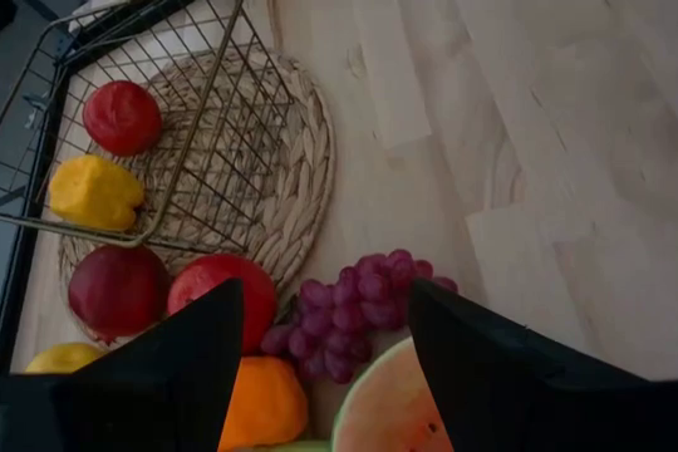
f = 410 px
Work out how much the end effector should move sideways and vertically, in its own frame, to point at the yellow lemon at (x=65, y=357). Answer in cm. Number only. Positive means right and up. (-21.6, -17.4)
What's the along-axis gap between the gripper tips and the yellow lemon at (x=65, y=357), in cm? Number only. 20.2
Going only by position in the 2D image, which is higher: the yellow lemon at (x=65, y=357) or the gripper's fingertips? The gripper's fingertips
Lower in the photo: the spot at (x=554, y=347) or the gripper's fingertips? The spot at (x=554, y=347)
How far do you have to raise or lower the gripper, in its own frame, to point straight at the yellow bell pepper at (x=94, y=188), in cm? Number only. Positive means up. -4.3
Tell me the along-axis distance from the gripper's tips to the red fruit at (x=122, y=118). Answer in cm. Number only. 35.0
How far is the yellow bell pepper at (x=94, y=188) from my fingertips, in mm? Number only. 362
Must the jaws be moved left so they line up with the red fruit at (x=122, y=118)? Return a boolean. True
